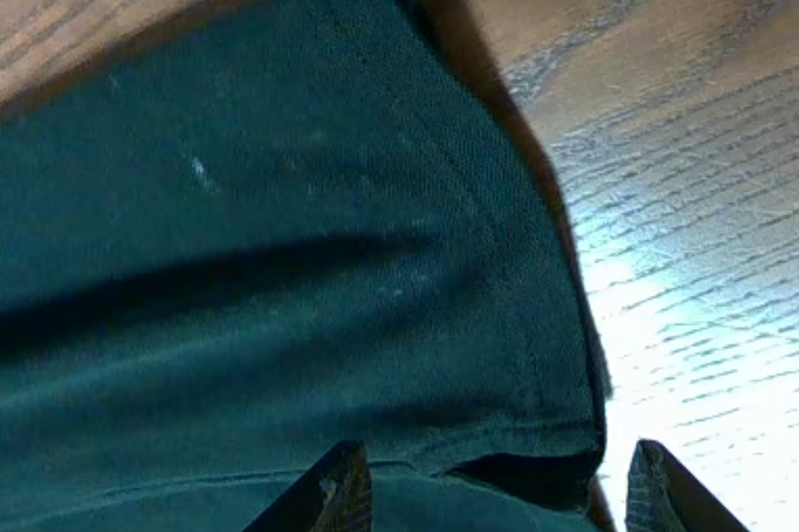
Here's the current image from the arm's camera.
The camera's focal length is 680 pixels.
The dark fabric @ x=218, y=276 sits 12.8cm from the gripper's fingertips.
